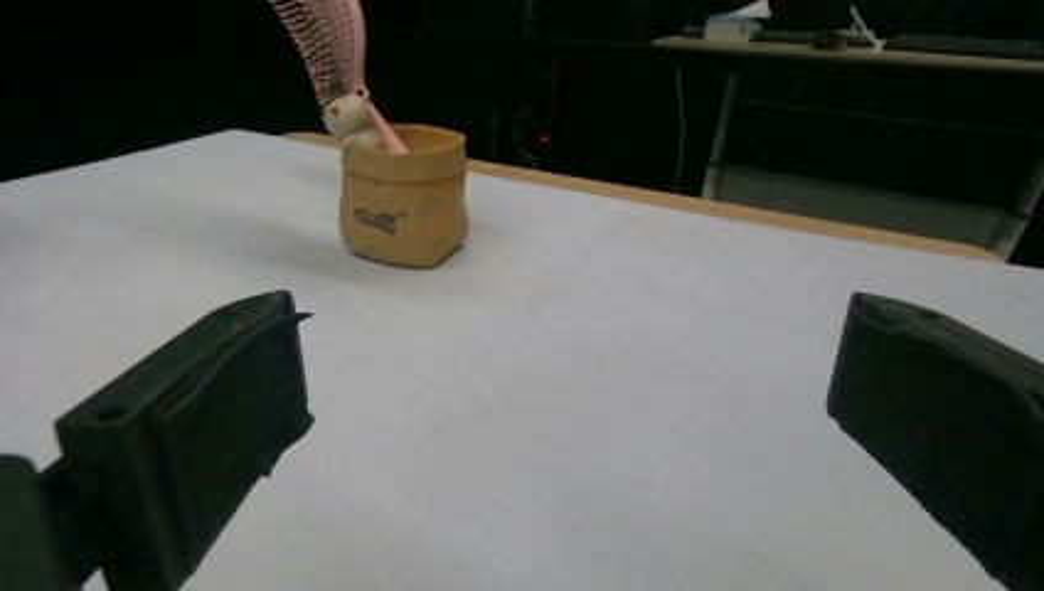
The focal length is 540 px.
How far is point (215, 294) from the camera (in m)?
0.312
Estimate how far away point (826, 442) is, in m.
0.217
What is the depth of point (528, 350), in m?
0.269
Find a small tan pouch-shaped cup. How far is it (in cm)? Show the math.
Location: (405, 213)
Opposite edges: (343, 197), (464, 197)
Size in pixels = 464 − 343 = 121 px
Actual size ≈ 7.5 cm
Distance = focal length × actual size ÷ size in pixels = 540 × 7.5 ÷ 121 = 33.5 cm
